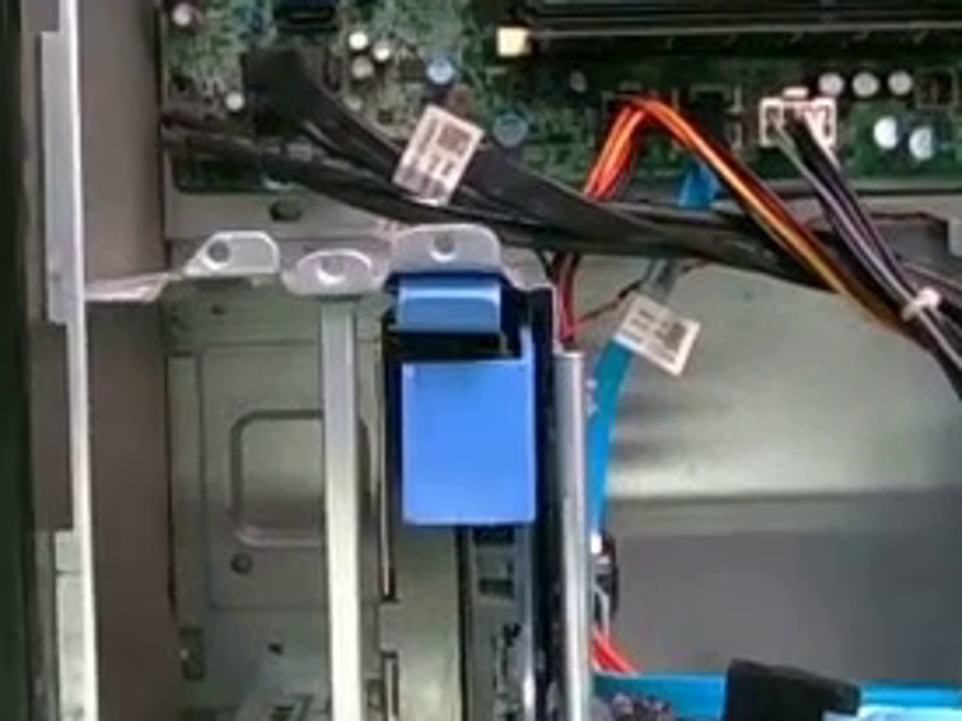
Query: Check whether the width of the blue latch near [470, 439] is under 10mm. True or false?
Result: False
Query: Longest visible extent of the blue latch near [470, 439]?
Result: 40mm
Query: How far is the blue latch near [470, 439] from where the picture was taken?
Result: 222mm
